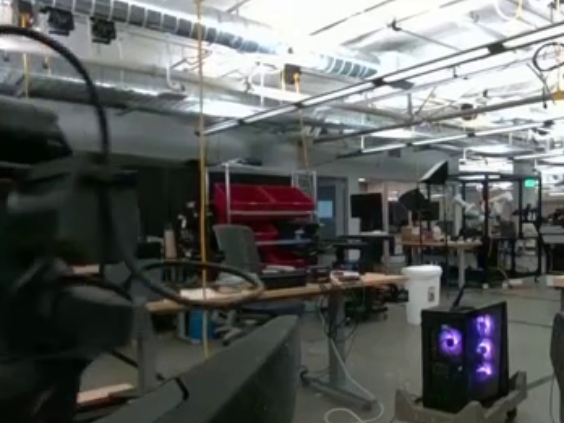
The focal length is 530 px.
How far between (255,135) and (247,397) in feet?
16.633

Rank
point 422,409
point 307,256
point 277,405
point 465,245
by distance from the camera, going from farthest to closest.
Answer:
point 465,245, point 307,256, point 422,409, point 277,405

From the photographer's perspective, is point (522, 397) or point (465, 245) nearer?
point (522, 397)

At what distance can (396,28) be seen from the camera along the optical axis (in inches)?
156.05

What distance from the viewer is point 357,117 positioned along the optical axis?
4961 mm

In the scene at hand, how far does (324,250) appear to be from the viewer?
3701 mm

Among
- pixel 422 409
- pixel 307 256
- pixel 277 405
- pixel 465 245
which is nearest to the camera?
pixel 277 405

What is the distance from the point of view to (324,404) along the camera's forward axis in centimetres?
268.2

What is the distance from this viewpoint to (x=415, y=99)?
4812 millimetres

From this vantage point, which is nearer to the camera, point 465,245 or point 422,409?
point 422,409

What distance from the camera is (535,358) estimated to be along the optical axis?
2956 mm

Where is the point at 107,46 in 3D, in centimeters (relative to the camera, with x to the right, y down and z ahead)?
(-126.8, -122.7, 425.8)

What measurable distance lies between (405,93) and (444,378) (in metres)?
3.196

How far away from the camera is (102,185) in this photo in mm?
392

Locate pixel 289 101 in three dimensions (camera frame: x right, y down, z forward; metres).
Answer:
(0.089, -1.009, 4.948)

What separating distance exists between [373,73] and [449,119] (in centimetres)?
82.8

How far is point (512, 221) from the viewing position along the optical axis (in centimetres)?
444.8

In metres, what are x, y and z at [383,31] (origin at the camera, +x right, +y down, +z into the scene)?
(0.814, -1.429, 4.170)

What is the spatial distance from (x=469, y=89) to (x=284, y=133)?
176.8cm

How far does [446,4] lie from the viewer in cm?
357.2

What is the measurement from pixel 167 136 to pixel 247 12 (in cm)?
148.0

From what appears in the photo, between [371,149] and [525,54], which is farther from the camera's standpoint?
[371,149]

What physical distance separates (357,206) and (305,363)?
1787 mm
